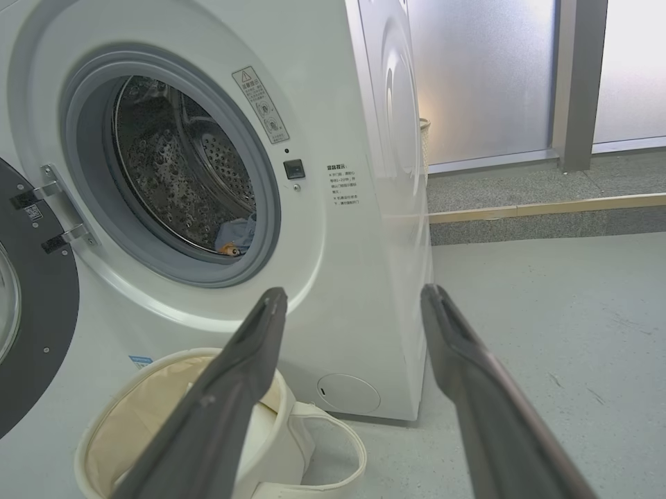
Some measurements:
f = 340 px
Would you say the grey post at (x=578, y=77) is behind the spot at (x=155, y=460), depth-wise, from the camera's view?
A: Yes
B: No
A

distance the raised ledge at (x=605, y=214) and the spot at (x=532, y=327)
A: 94 cm
B: 49 cm
B

Where along the depth axis is the spot at (x=386, y=330), counting from the camera?
A: 106 cm
B: 230 cm
C: 499 cm
D: 49 cm
D

Tell me if the spot at (x=442, y=435) is nearer to the camera than 140 cm.
A: Yes
B: No
A

depth of the raised ledge at (x=605, y=214)
A: 58 cm
B: 94 cm
B

From where this photo was taken, how far away is the spot at (x=45, y=170)?
A: 28 cm
B: 14 cm
C: 7 cm
D: 55 cm
D

What depth does the camera see the spot at (x=299, y=211) at?
A: 88 cm
B: 45 cm
C: 12 cm
D: 24 cm
B

